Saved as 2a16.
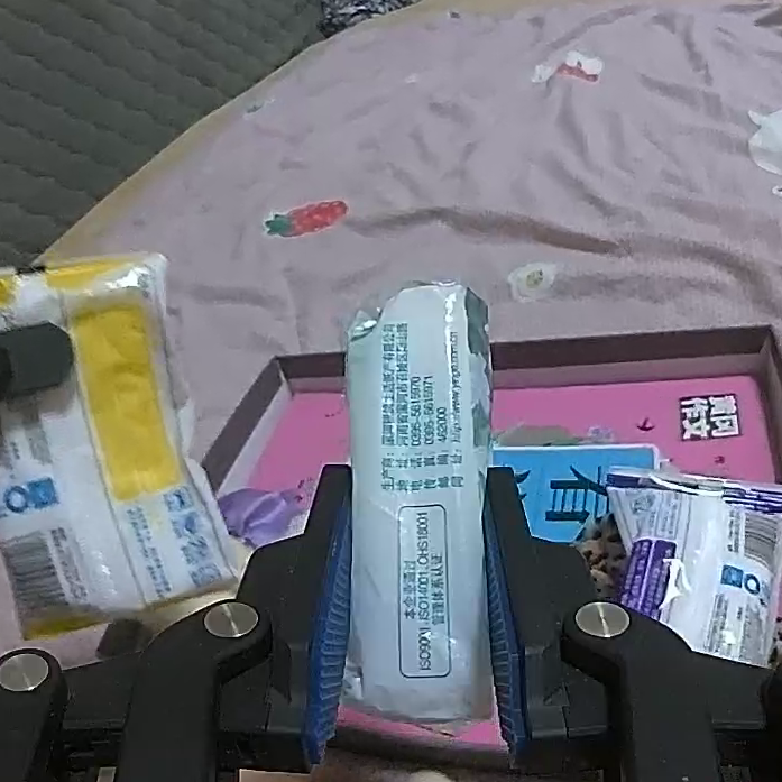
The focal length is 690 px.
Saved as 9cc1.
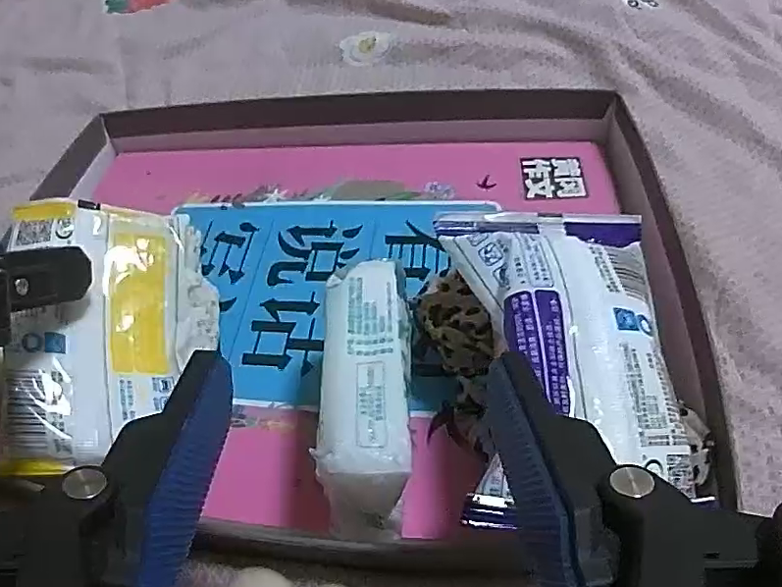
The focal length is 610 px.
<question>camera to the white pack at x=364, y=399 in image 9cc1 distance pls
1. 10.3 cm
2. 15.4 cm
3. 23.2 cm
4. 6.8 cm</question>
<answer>2.</answer>
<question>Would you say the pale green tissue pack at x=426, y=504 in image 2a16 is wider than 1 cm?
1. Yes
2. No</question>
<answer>1.</answer>
